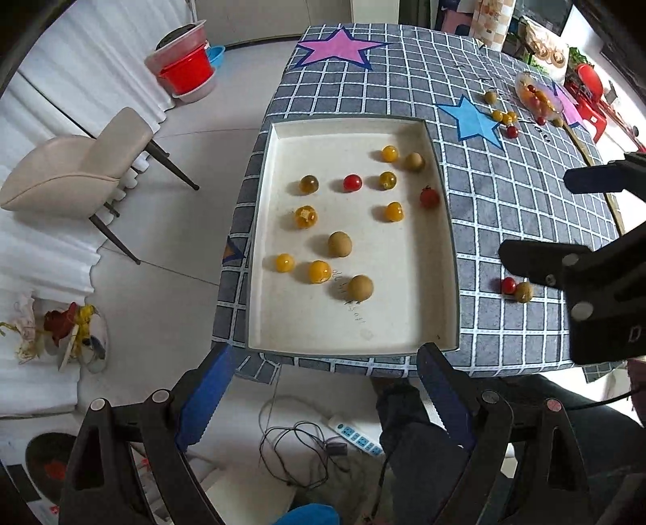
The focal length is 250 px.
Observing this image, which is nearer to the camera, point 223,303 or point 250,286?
point 250,286

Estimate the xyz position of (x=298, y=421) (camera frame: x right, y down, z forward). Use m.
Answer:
(-0.093, 0.505, 0.756)

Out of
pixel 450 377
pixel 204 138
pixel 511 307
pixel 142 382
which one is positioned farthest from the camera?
pixel 204 138

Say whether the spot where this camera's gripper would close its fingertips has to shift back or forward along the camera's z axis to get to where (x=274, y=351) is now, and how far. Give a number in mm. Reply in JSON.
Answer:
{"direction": "forward", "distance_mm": 100}

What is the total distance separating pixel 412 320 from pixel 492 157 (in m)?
0.279

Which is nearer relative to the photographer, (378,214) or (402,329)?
(402,329)

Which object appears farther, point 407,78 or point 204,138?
point 204,138

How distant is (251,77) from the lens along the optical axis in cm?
114.7

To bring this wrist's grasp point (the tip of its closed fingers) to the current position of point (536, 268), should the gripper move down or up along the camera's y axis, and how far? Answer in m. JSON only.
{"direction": "up", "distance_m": 0.038}

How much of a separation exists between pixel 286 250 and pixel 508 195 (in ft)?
1.040

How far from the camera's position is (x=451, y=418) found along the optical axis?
0.072 m

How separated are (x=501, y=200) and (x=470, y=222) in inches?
2.87

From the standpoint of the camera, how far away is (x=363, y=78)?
0.335 meters

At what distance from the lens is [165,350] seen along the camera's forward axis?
85.6 centimetres

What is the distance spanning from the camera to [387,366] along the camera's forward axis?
0.243 meters

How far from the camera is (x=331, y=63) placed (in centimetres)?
35.6

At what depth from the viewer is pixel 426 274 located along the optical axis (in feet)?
0.852

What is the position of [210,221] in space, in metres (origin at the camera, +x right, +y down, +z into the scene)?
(-0.479, -0.225, 0.943)

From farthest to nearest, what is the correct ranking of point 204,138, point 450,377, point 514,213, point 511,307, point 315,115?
point 204,138 → point 315,115 → point 514,213 → point 511,307 → point 450,377

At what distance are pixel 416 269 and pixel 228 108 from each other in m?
1.404

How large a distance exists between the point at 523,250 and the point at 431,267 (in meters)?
0.178

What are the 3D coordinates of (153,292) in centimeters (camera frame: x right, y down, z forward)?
(-76.4, 7.6, 91.2)

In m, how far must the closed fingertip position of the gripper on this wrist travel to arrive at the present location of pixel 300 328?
0.133

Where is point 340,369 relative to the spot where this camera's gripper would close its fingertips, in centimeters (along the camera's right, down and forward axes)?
(1.6, 6.4, 12.0)

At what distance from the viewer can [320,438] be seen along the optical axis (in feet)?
2.408

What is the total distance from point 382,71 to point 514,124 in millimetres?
266

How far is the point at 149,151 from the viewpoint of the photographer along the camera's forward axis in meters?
0.651
